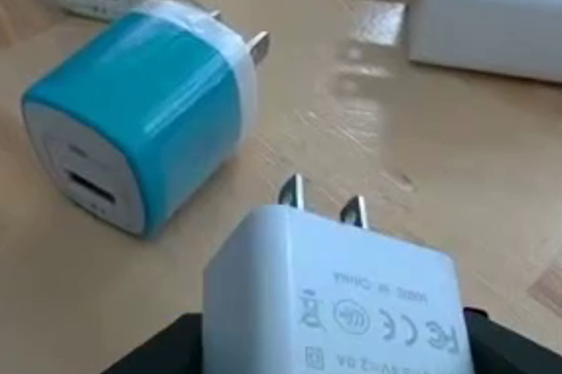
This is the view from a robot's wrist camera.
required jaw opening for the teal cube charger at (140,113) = 2 inches
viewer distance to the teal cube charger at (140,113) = 4 inches
